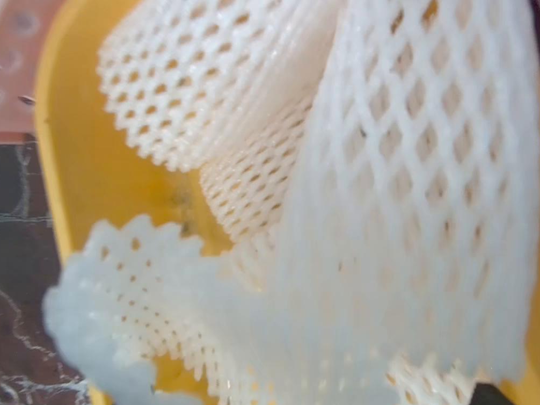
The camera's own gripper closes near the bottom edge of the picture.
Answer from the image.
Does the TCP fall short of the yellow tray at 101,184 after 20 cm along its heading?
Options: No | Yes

No

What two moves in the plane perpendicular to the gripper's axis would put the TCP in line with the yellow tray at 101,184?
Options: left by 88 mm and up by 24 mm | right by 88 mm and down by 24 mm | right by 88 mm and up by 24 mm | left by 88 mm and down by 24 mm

left by 88 mm and up by 24 mm

